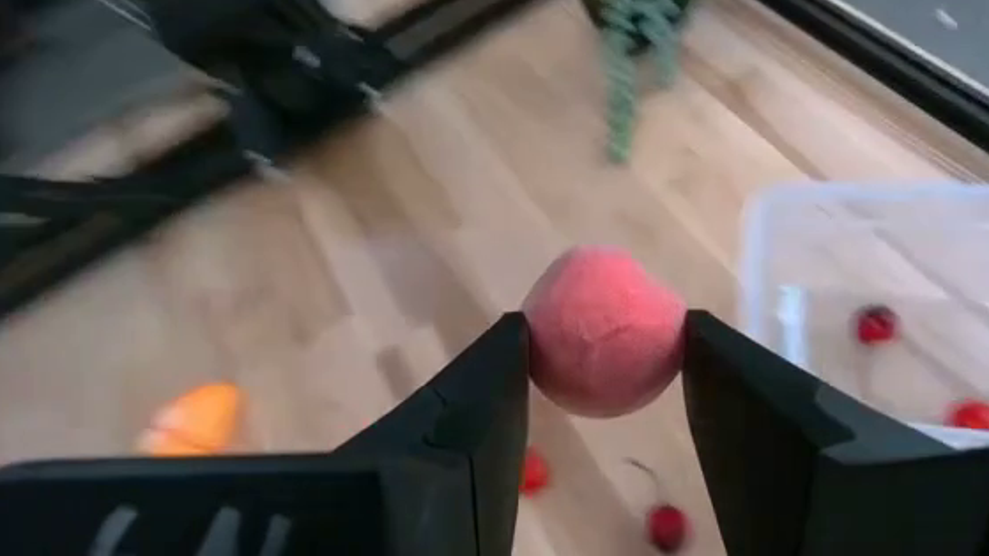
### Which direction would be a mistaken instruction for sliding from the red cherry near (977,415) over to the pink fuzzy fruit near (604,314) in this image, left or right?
right

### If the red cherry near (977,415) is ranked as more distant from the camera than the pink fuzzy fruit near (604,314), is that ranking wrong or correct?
correct

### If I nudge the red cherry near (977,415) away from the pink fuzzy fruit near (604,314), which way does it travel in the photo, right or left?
right

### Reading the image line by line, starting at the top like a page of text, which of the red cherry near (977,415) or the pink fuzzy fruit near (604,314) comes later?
the red cherry

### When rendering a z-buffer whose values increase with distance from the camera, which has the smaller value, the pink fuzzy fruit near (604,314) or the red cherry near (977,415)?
the pink fuzzy fruit

